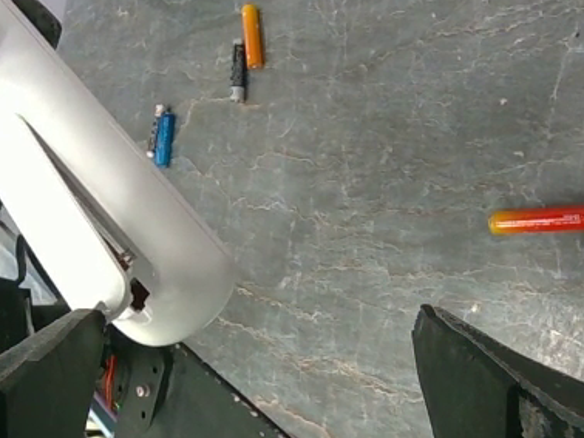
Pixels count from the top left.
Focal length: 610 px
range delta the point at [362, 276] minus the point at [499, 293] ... 56 millimetres
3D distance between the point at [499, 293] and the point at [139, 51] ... 375 millimetres
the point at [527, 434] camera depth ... 88 millimetres
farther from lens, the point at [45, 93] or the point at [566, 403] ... the point at [45, 93]
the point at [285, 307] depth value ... 373 millimetres
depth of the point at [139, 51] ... 519 millimetres
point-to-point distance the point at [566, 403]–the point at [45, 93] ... 136 millimetres
